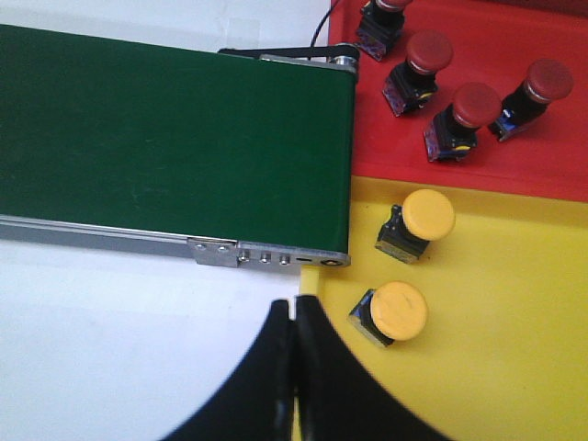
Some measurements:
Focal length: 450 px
Need the farther of the surface at 251,95 and the surface at 412,131 from the camera. Answer in a sentence.

From the camera's viewpoint, the farther of the surface at 251,95 and the surface at 412,131 is the surface at 412,131.

Need the farther of the surface at 151,397 and the surface at 513,259 from the camera. Answer in a sentence.

From the camera's viewpoint, the farther of the surface at 151,397 and the surface at 513,259 is the surface at 513,259.

Give the depth of the surface at 577,323 relative to the camera. Answer in a sentence.

Looking through the camera, the surface at 577,323 is about 37.8 cm away.

